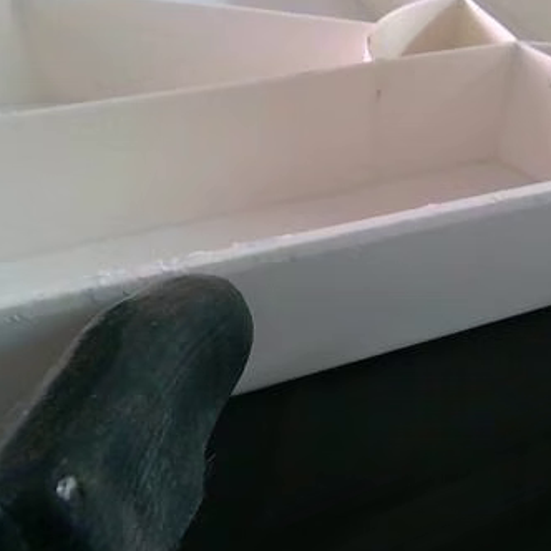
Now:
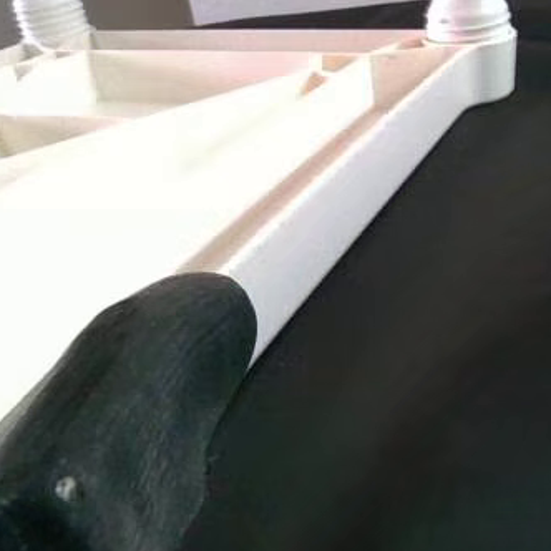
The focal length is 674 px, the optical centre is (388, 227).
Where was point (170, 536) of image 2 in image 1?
on the gripper
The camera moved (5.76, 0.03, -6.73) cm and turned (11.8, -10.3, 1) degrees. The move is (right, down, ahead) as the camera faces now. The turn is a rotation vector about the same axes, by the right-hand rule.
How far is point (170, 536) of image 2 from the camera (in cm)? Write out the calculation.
In image 1: it moves with the camera, so can't triangulate
Depth by eye ~ 7.0 cm
